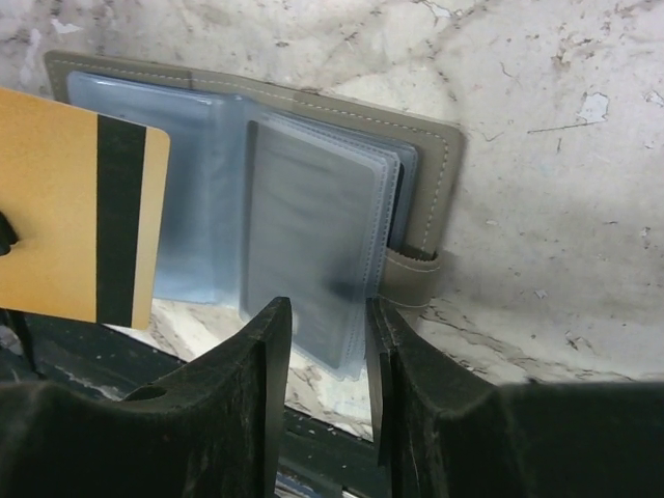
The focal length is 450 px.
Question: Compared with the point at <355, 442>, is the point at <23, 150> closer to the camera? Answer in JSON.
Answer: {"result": true}

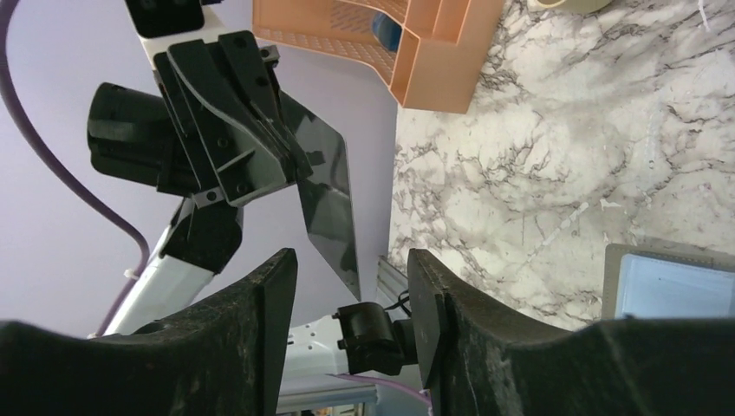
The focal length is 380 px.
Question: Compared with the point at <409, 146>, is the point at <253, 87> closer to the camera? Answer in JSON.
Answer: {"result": true}

